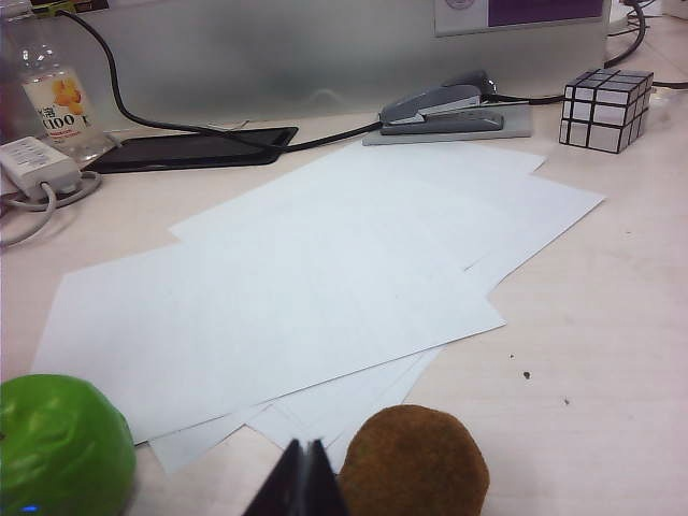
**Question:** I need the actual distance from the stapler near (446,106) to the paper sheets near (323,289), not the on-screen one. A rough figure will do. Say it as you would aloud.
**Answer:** Two hundred ninety-three millimetres.

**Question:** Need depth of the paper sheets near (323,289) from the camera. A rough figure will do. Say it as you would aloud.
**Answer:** Three hundred fifty millimetres.

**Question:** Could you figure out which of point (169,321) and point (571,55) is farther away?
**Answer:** Point (571,55).

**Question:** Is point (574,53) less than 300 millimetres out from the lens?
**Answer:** Nope.

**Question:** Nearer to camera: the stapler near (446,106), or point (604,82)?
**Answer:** Point (604,82).

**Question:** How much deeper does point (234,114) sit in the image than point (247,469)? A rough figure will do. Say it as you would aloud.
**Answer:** Four hundred sixty-six millimetres.

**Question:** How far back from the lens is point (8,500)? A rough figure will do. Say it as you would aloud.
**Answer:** One hundred seventy-eight millimetres.

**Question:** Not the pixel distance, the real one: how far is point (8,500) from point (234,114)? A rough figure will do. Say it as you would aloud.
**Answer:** Six hundred eight millimetres.

